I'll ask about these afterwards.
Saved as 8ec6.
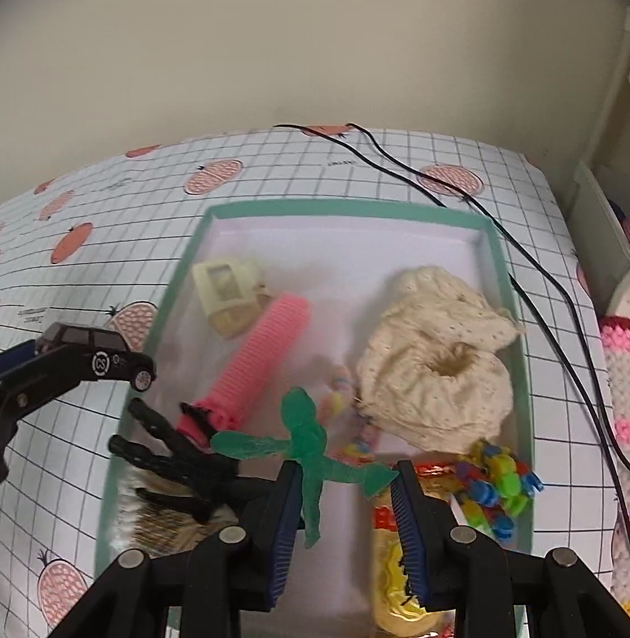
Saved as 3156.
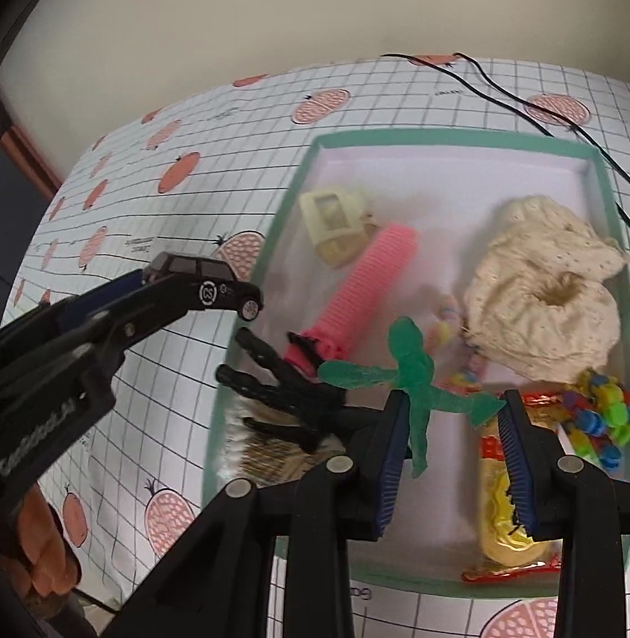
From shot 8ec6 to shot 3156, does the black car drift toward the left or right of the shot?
right
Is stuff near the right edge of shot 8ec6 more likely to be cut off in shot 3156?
yes
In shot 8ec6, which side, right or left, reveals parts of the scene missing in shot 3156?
right
